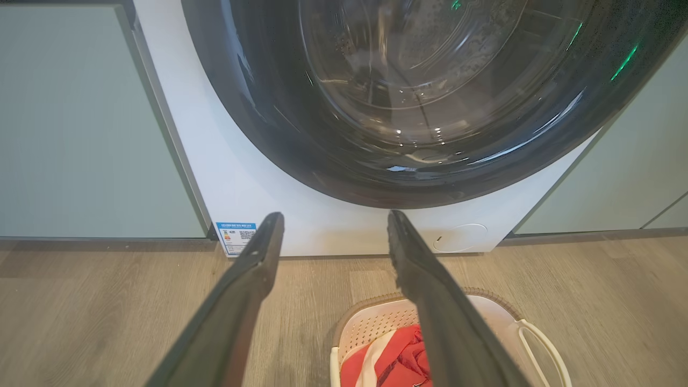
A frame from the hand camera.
Between the basket near (371, 322) and the spot at pixel (303, 43), the greater distance from the camera belongs to the basket near (371, 322).
Measured from the camera, the closer of the spot at pixel (207, 278) and the spot at pixel (598, 285) is the spot at pixel (207, 278).
Out of the spot at pixel (464, 237) and the spot at pixel (487, 177), the one further from the camera is the spot at pixel (464, 237).
Of the two, the spot at pixel (465, 147) and the spot at pixel (192, 55), the farther is the spot at pixel (465, 147).
Measured point to point, the basket near (371, 322) and the spot at pixel (598, 285) are 61.2 centimetres apart.
